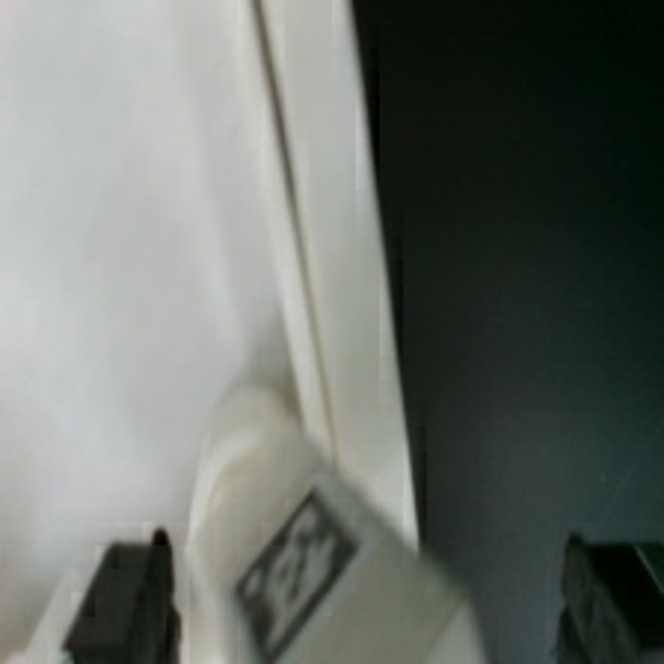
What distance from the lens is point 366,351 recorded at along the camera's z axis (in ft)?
0.427

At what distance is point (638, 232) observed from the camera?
173mm

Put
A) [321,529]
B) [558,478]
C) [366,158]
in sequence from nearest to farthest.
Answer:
[321,529] → [366,158] → [558,478]

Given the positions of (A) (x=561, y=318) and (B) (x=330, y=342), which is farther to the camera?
(A) (x=561, y=318)

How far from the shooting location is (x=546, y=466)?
17.7cm

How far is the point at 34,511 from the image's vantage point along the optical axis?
14.4 cm

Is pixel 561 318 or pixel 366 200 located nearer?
pixel 366 200

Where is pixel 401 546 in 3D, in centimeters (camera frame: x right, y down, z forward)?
(1.1, 2.1, 8.1)

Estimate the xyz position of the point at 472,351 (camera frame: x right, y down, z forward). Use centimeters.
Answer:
(4.8, 0.5, 16.6)

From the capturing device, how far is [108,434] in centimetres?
14.6

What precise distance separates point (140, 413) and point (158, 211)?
0.118ft

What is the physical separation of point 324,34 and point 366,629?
83 millimetres

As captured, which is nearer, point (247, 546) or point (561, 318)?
point (247, 546)

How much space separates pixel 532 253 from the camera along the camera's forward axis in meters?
0.166

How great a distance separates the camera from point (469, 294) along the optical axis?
163 mm

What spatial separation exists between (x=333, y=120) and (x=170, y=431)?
0.251ft

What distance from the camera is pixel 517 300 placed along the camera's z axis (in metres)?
0.167

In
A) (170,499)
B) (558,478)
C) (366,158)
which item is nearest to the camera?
(366,158)

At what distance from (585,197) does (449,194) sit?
51 mm

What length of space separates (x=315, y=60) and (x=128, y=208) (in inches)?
2.45

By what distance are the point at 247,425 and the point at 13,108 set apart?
82 mm

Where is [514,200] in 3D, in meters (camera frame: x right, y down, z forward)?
(0.061, -0.025, 0.162)

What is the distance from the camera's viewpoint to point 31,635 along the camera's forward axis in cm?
14.9
